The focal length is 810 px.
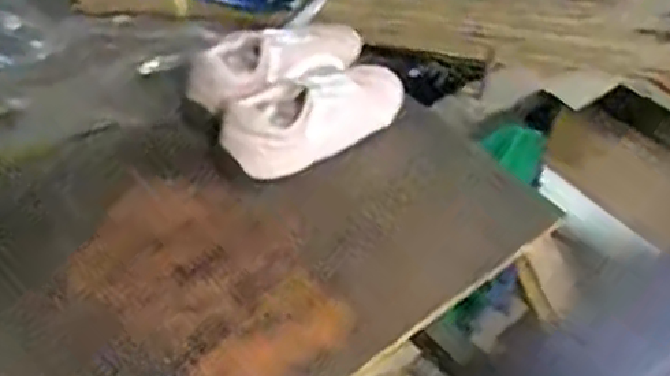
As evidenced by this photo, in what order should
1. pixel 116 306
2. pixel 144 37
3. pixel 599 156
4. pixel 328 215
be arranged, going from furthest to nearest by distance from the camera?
pixel 599 156 → pixel 144 37 → pixel 328 215 → pixel 116 306

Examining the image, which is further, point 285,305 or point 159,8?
point 159,8

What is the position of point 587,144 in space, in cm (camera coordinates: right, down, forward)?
(58.3, -10.1, 188.1)

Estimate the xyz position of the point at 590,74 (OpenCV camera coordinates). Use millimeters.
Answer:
(358, -159, 1144)

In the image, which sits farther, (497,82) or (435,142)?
(497,82)

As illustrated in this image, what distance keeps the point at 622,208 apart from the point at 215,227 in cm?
130.1

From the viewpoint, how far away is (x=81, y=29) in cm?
101.7

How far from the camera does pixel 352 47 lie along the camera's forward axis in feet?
3.367

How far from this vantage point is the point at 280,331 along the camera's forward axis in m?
0.713

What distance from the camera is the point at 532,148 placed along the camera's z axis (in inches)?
60.97

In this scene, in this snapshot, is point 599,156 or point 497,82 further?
point 599,156

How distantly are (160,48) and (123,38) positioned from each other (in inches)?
1.96

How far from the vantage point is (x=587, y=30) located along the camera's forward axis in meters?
1.223

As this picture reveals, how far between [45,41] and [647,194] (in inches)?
53.20

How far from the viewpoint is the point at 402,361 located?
119.2cm

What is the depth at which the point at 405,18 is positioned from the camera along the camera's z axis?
107.1cm

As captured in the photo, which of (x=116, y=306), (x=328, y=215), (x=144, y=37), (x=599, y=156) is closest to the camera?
(x=116, y=306)

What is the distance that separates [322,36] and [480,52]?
0.211m

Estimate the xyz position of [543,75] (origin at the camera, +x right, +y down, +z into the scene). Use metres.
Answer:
(0.278, -0.150, 1.087)

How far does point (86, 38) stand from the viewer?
1015 millimetres

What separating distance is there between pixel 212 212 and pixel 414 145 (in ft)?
0.773

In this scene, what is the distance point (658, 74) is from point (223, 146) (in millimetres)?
703

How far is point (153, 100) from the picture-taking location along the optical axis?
1.061m
